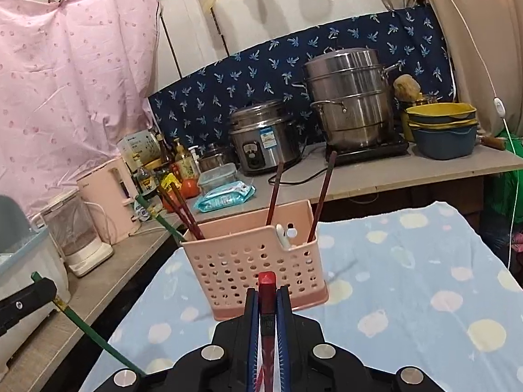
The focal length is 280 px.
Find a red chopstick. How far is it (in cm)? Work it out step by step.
Location: (333, 156)
Edges: (310, 242), (334, 151)
Span in the image = sqrt((334 - 310)**2 + (242 - 151)**2) = 94 px
True span ~ 13.3 cm
Depth = focal length * true span / span in the image = 280 * 13.3 / 94 = 39.6 cm
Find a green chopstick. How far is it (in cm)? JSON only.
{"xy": [36, 278], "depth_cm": 15.6}
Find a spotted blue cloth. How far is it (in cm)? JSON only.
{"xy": [419, 294], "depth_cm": 35.7}
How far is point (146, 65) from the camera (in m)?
1.180
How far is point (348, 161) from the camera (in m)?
0.883
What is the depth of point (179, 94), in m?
1.255
